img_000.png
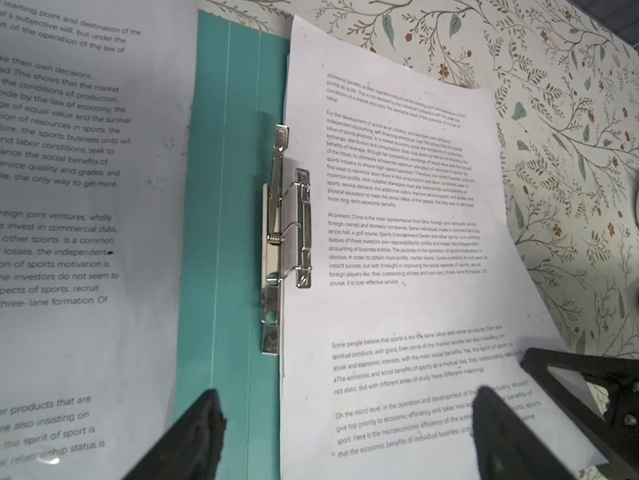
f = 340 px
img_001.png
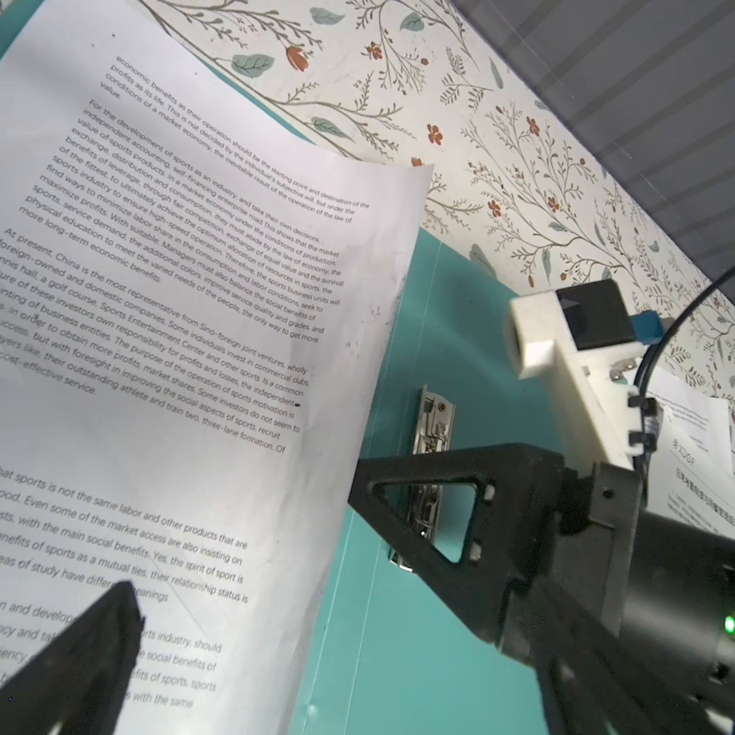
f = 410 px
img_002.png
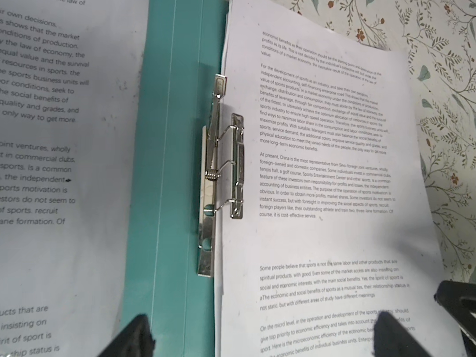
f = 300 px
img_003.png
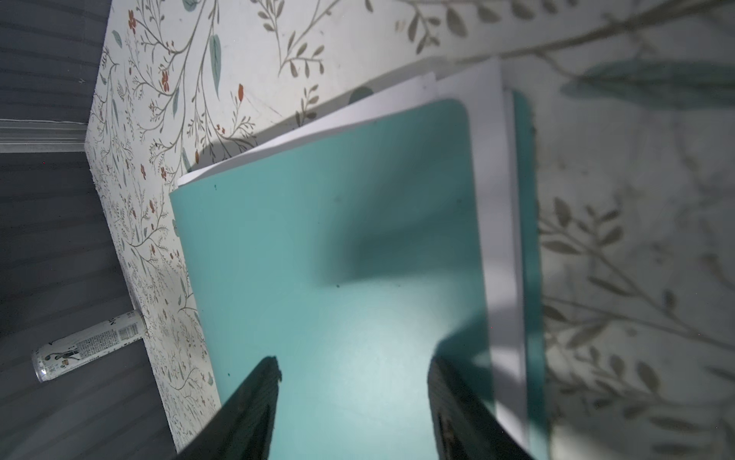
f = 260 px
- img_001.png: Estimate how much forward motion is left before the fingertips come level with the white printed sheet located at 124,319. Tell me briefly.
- Roughly 11.2 centimeters ahead of the tips.
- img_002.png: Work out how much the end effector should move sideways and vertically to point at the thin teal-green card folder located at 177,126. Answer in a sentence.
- Move the gripper 5.8 centimeters to the left and 1.4 centimeters up.
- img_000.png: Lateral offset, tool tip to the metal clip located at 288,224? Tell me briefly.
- Something like 3.5 centimeters to the left.
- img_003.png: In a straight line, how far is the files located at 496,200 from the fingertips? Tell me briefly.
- Close to 7.4 centimeters.
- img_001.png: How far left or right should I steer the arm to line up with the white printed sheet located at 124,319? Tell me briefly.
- Probably 9.0 centimeters to the left.
